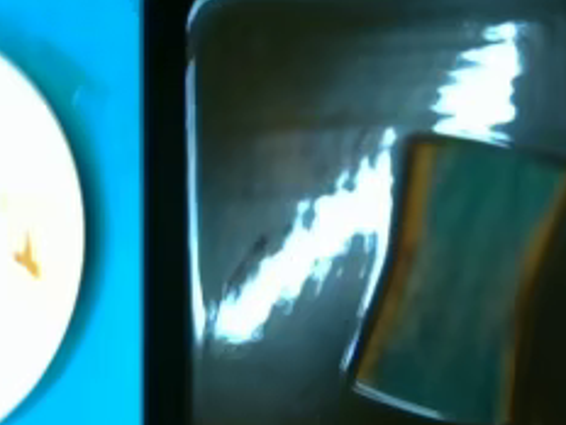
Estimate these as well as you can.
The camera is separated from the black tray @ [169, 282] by 31.6 cm.
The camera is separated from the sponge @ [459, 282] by 30.6 cm.
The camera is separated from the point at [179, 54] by 32.1 cm.
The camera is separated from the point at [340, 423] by 31.0 cm.
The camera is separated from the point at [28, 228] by 33.5 cm.
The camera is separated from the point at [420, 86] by 31.2 cm.
